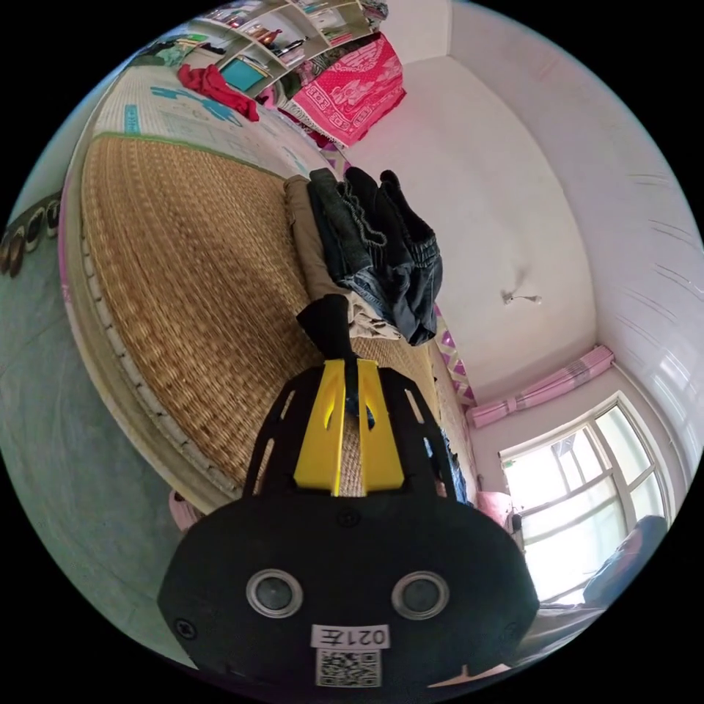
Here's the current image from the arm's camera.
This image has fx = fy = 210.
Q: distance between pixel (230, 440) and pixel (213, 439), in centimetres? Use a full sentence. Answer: Pixel (213, 439) lies at a distance from pixel (230, 440) of about 1.5 centimetres.
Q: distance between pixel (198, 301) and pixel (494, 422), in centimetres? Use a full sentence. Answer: Pixel (494, 422) lies at a distance from pixel (198, 301) of about 302.6 centimetres.
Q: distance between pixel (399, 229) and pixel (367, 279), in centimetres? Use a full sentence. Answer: Pixel (367, 279) lies at a distance from pixel (399, 229) of about 10.9 centimetres.
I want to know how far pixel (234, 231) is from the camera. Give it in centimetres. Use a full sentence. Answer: Looking through the camera, pixel (234, 231) is about 23.7 centimetres away.
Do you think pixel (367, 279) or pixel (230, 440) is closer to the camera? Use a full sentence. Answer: Between pixel (367, 279) and pixel (230, 440), the one more in the foreground is pixel (230, 440).
